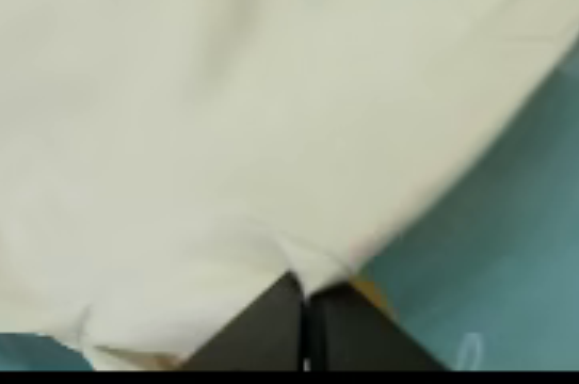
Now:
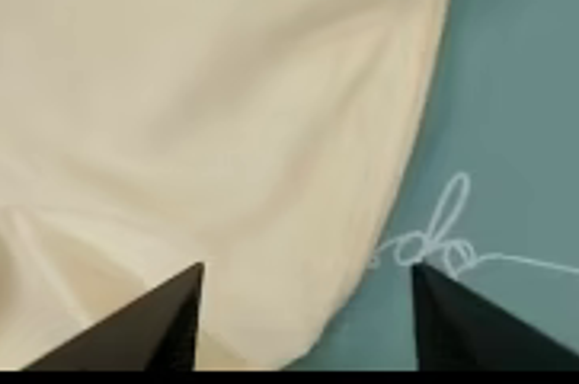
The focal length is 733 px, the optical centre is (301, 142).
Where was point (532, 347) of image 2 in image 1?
on the gripper
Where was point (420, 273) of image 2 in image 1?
on the gripper
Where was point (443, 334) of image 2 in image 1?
on the gripper
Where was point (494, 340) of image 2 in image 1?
on the gripper
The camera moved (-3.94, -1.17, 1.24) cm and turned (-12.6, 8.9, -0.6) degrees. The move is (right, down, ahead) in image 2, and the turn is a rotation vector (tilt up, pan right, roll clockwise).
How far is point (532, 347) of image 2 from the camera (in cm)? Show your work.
Same point in image 1: it moves with the camera, so can't triangulate
Depth by eye ~ 14.1 cm
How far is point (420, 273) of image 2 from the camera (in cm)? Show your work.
Same point in image 1: it moves with the camera, so can't triangulate
Depth by eye ~ 18.9 cm
